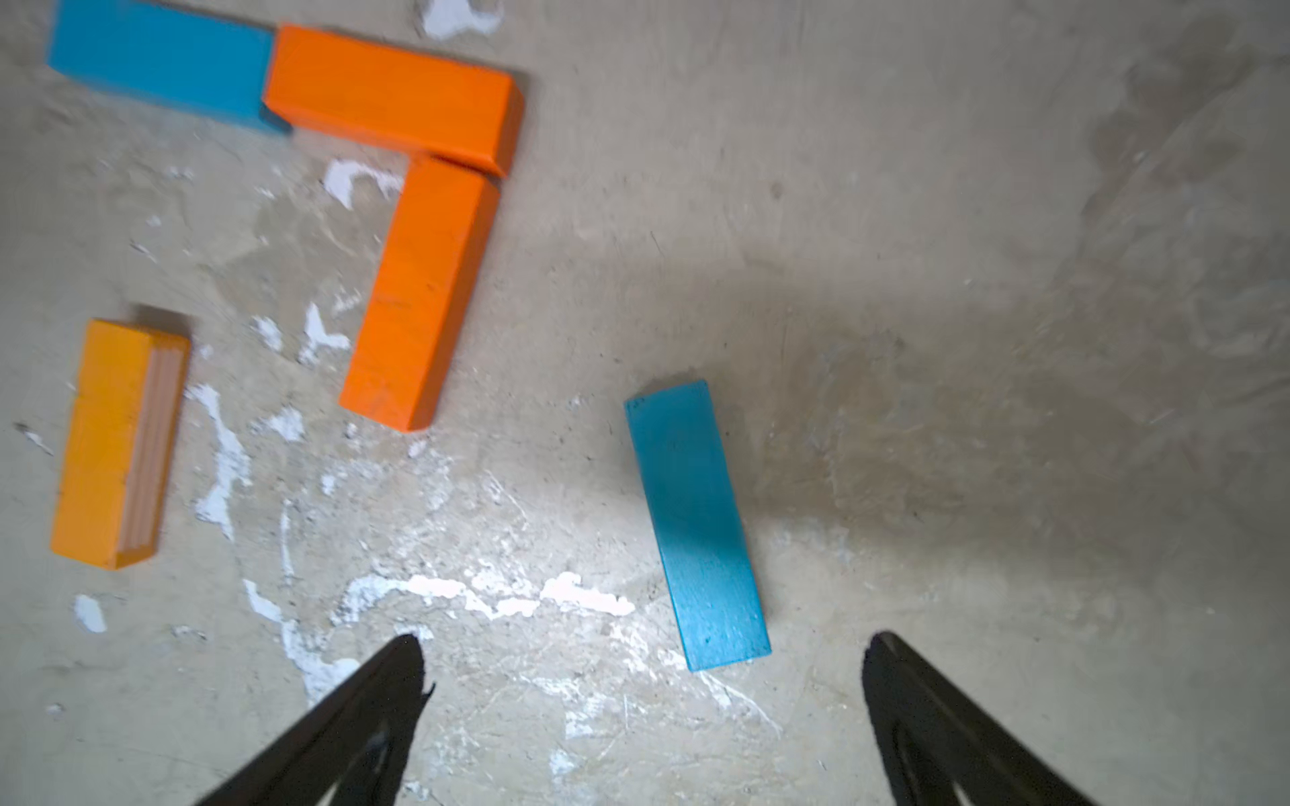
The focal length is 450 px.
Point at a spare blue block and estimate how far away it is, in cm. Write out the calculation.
Position in the image: (694, 522)
Edges: (655, 537), (739, 516)
Span in the image = sqrt((739 - 655)^2 + (537 - 516)^2) = 87 px
Physical span ≈ 2.9 cm
Depth = focal length * physical span / span in the image = 450 * 2.9 / 87 = 15.0 cm
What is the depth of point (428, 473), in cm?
17.6
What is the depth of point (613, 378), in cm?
17.0
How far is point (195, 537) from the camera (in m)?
0.185
